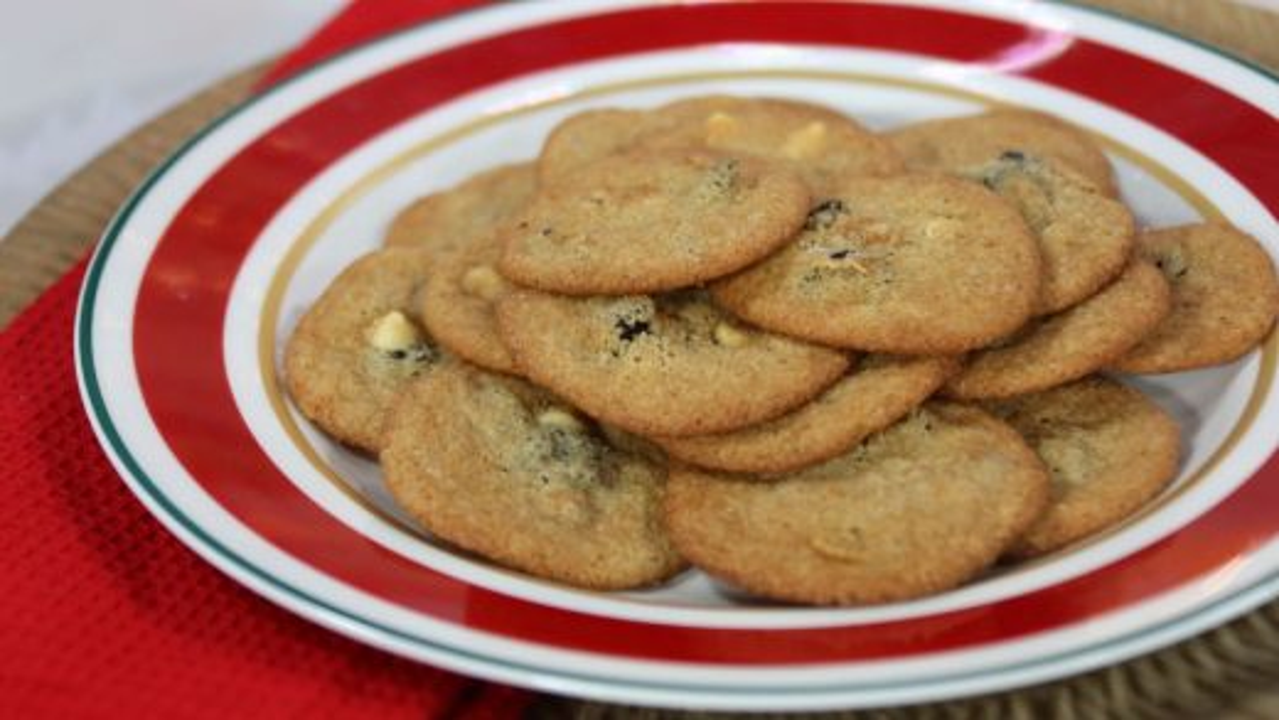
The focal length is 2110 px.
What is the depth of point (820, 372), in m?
0.363
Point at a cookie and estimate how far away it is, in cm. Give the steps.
Location: (869, 512)
Endpoints: (677, 546), (1046, 482)
Size in the image = sqrt((1046 - 677)^2 + (546 - 482)^2) = 375 px
Actual size ≈ 6.2 cm
Depth = focal length * actual size / size in the image = 2110 * 6.2 / 375 = 34.9 cm
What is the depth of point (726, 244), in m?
0.377
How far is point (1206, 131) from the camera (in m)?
0.432
